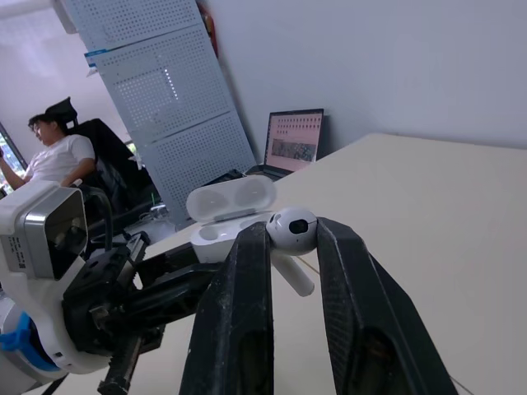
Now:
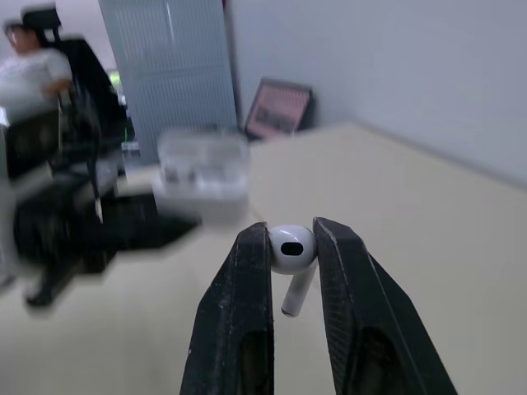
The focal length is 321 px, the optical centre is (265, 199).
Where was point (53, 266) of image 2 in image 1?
moved
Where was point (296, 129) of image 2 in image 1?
[317, 154]
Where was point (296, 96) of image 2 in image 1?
[309, 121]
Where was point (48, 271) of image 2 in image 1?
moved
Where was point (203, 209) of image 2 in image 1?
hidden
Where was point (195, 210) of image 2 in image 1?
hidden
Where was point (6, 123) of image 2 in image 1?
moved
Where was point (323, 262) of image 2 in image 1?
on the gripper
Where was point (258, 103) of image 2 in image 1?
[272, 137]
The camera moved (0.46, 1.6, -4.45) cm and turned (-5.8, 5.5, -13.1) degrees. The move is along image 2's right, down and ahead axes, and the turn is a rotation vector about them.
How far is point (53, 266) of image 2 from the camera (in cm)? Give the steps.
Match in image 1: it moved, so can't triangulate
Depth by eye ≈ 17.4 cm
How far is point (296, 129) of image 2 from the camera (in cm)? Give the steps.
Match in image 1: (317, 154)
Lens distortion: small
Corrected for the turn = (317, 154) rotated by (5.8, -5.5, 13.1) degrees = (299, 131)
Disparity in x = 299 − 296 = 3 px, too small to triangulate
Depth by eye ≈ 97.9 cm
